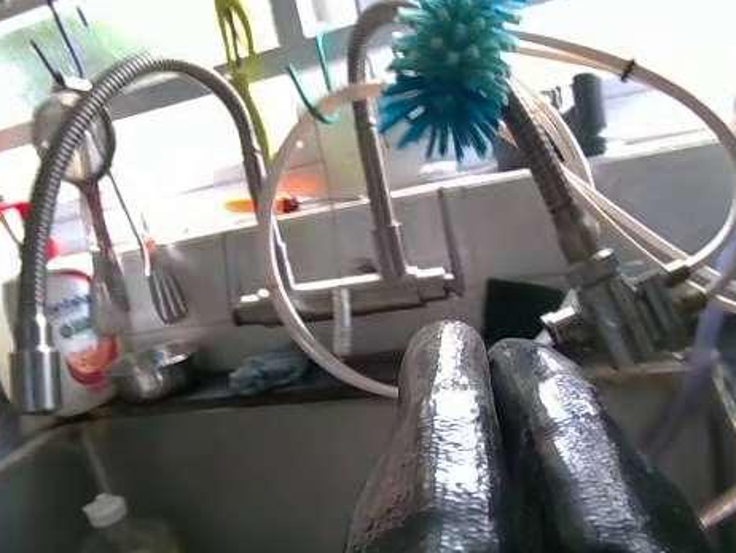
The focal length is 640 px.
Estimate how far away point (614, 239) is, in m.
0.414
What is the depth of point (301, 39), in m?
0.500
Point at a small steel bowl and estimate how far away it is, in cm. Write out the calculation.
Pixel: (147, 375)
Opposite edges: (114, 385), (193, 361)
Span in pixels = √((193 - 114)² + (385 - 361)²) = 83 px
Physical span ≈ 7.6 cm
Depth = focal length · physical span / span in pixels = 640 · 7.6 / 83 = 58.6 cm
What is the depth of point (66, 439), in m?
0.556
